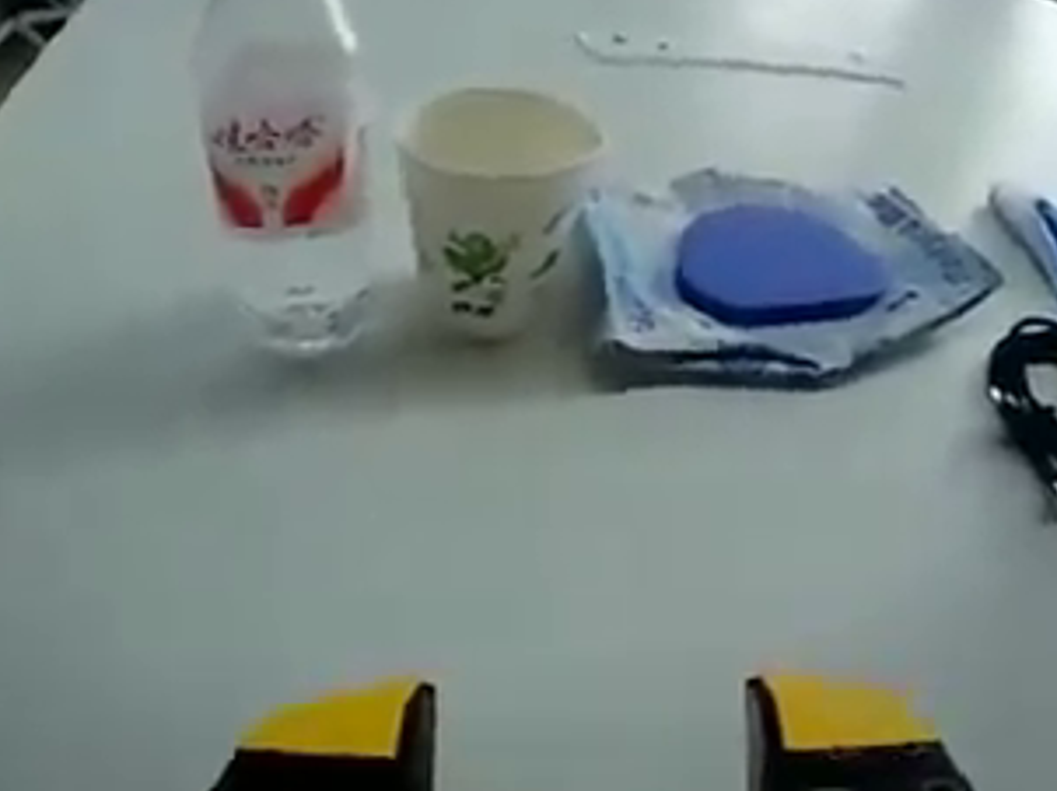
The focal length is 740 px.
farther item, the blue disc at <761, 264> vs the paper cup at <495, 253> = blue disc
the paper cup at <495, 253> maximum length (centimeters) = 10
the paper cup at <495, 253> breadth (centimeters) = 6
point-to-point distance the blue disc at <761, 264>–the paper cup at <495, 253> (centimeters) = 14
